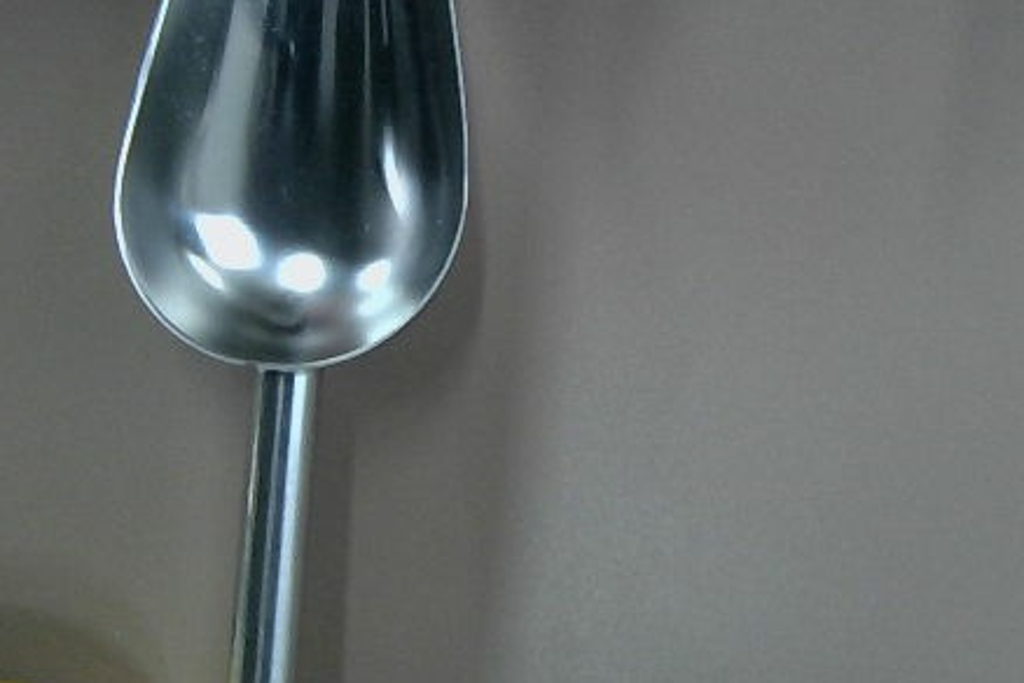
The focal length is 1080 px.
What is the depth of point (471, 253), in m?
0.334
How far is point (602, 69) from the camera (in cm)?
32.3
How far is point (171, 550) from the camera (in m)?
0.353
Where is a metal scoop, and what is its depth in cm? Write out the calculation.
Position in the image: (293, 164)
Edge pixels: (136, 286), (436, 286)
Size in pixels = 436 - 136 = 300 px
Real size ~ 8.1 cm
Depth = focal length * real size / size in pixels = 1080 * 8.1 / 300 = 29.2 cm
